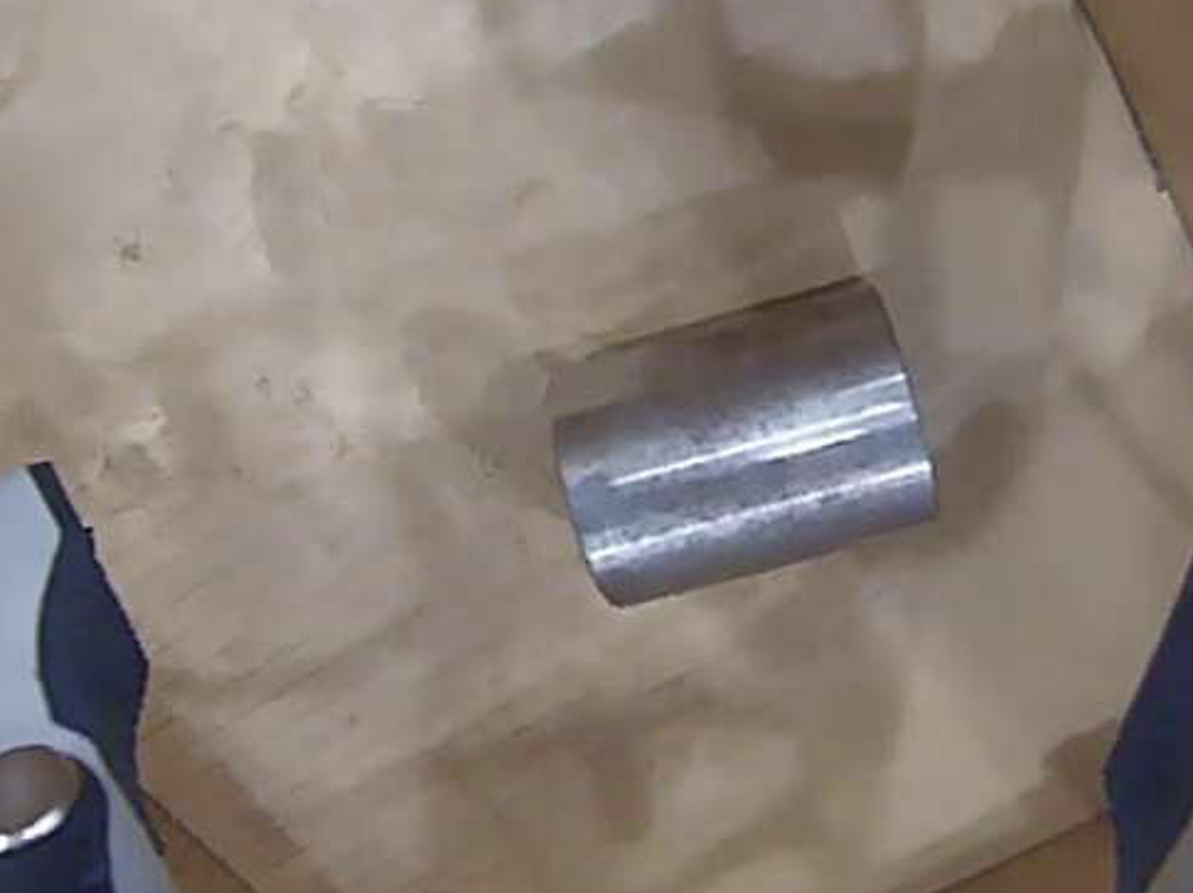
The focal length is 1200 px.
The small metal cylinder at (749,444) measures 57 millimeters across.
